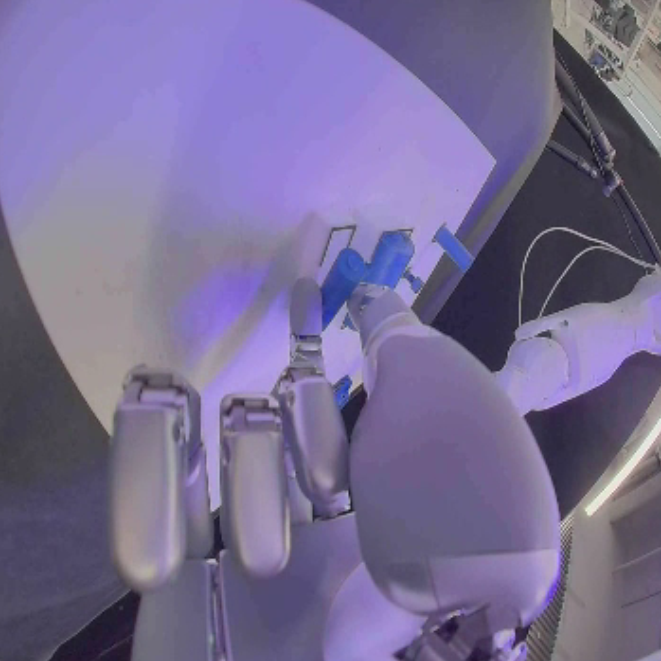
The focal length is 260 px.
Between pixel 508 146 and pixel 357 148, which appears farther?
pixel 508 146

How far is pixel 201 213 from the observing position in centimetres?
7.8

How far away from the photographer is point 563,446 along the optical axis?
69.1 cm

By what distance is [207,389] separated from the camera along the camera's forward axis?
13.5 cm

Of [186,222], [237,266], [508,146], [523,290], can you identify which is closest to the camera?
[186,222]

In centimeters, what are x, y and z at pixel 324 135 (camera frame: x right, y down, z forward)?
(-0.3, -6.3, 9.3)

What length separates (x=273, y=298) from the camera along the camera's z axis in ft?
0.439

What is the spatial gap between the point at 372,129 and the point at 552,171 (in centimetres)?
69.0

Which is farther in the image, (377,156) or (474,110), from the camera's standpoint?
(474,110)

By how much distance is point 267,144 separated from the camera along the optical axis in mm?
80

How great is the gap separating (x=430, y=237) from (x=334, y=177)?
0.169 m

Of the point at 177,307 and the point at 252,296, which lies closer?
the point at 177,307

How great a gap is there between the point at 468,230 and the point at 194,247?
41.6 cm

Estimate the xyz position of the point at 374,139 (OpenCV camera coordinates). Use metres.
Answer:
(0.020, -0.074, 0.111)

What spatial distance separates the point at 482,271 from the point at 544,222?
0.214m

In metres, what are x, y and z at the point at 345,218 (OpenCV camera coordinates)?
(0.008, -0.049, 0.135)

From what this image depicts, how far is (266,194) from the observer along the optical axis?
92 millimetres

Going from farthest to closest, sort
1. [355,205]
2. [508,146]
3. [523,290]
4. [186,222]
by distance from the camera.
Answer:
[523,290] > [508,146] > [355,205] > [186,222]

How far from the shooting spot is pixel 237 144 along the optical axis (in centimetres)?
7.2

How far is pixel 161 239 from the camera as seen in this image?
0.236ft

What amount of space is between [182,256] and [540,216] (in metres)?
0.761

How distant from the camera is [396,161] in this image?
13.4 cm

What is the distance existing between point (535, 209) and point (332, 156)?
0.695 meters
